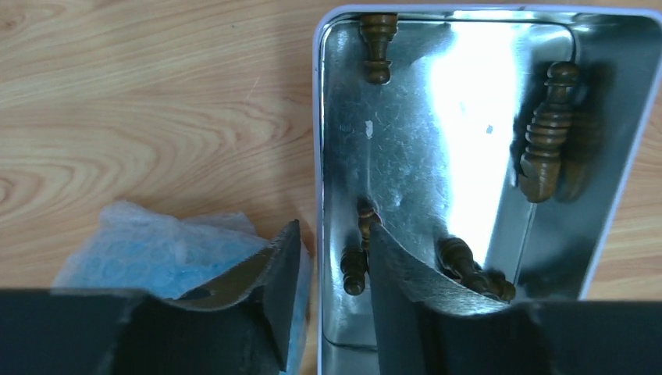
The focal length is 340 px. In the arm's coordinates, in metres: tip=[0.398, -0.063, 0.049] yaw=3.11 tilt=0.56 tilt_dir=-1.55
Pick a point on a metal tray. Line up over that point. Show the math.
Metal tray: at (419, 134)
Going straight down, the gripper lands at: (336, 204)
Error right in the image ≈ 0.041 m
Error up in the image ≈ 0.037 m
Image right, in the arm's axes = (cos(yaw), sin(yaw)) = (cos(3.11), sin(3.11)) = (-1.000, 0.032)
Image up, in the arm's axes = (-sin(yaw), cos(yaw)) = (-0.032, -1.000)
Move = error right × image right + error up × image up = 0.041 × (-1.000, 0.032) + 0.037 × (-0.032, -1.000) = (-0.042, -0.036) m
Goal = tip + move = (0.398, -0.063) + (-0.042, -0.036) = (0.356, -0.099) m
Length of the move = √((-0.042)² + (-0.036)²) = 0.055 m
Lined up already (within 0.02 m)? 0.055 ≥ 0.02, so no
